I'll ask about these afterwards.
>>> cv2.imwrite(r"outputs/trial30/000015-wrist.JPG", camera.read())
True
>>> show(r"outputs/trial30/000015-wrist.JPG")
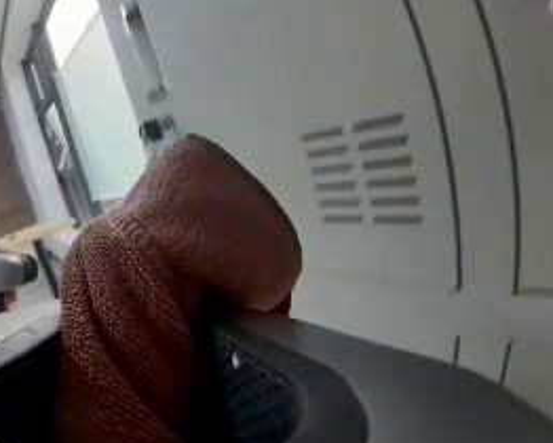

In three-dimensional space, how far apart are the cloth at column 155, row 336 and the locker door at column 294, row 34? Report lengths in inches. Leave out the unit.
7.1
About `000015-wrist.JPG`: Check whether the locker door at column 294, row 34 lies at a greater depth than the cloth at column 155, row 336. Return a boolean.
true
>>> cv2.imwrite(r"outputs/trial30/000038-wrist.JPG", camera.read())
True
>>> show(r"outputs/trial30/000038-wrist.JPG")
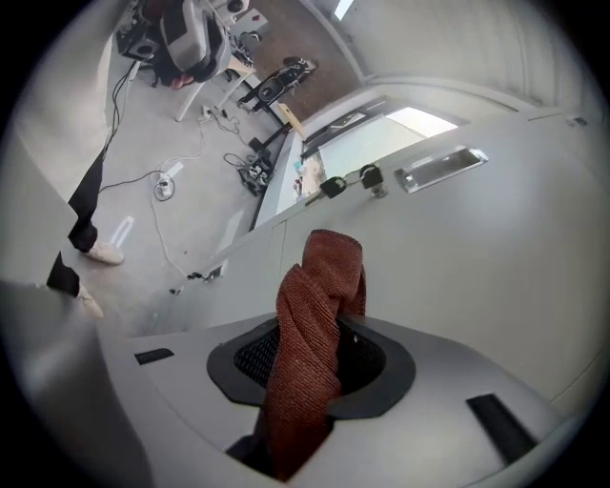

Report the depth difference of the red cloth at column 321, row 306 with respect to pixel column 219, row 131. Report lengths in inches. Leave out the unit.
-50.6
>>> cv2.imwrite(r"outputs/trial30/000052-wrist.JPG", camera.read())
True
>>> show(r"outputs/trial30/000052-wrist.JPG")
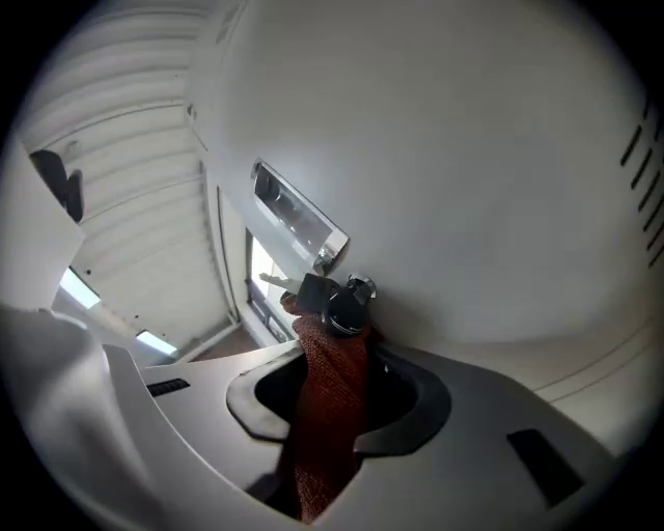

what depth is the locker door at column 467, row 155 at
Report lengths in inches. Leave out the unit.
1.5
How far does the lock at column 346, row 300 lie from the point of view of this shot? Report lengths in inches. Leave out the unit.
3.6
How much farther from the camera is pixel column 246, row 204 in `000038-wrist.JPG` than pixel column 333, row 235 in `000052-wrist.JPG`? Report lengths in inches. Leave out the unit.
52.2
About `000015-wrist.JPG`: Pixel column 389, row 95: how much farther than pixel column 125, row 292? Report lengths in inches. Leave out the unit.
3.7
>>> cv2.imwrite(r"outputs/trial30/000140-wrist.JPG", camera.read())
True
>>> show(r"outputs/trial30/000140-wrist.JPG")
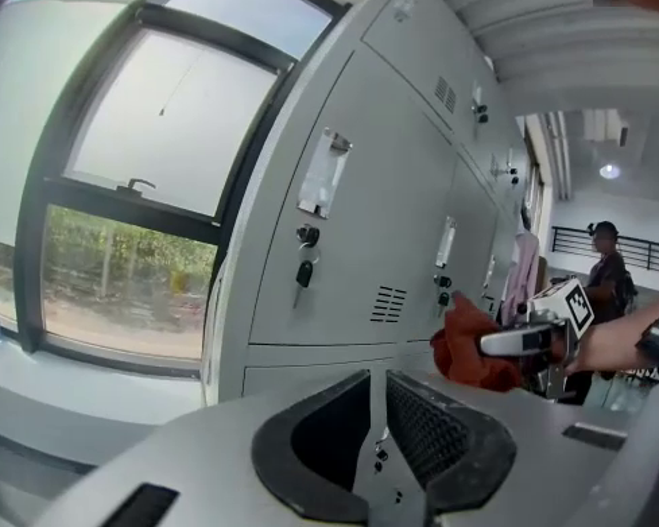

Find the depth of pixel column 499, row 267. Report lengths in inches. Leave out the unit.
22.0
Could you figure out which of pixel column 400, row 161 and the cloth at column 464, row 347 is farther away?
pixel column 400, row 161
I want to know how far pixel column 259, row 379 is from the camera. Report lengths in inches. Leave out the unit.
9.3
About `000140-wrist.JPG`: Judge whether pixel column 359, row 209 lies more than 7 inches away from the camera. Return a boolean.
true
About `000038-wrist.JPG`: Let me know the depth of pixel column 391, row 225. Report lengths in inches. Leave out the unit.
4.7
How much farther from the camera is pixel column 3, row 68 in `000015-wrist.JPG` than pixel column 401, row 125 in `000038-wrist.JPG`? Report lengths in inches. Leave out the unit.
33.6
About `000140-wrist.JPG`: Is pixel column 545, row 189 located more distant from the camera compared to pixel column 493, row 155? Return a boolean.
true
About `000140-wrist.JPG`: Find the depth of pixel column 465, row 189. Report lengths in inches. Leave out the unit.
15.1
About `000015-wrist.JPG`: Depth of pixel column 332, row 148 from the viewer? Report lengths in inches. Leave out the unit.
8.1
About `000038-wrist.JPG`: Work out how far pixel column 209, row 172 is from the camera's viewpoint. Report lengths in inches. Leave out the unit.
45.0
